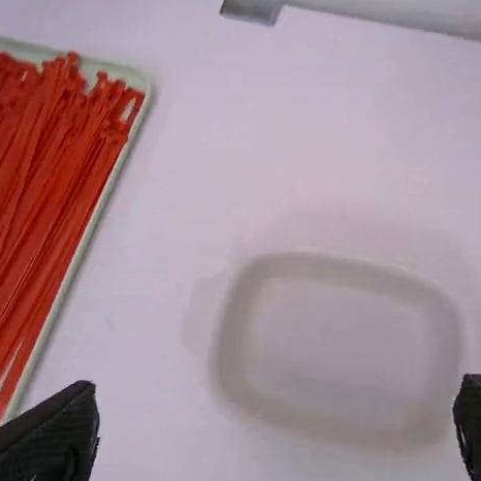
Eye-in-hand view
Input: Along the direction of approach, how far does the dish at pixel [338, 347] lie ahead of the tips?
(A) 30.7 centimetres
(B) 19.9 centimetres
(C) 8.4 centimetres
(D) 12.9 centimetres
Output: (B)
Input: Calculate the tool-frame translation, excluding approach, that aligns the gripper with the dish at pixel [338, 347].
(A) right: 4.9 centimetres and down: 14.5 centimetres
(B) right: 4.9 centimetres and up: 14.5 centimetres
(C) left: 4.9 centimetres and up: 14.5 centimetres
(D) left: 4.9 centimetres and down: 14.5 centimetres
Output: (A)
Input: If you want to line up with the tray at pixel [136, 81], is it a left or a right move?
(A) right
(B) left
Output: (B)
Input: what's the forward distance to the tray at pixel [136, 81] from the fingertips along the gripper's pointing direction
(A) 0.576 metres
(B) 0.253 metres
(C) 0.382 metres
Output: (C)
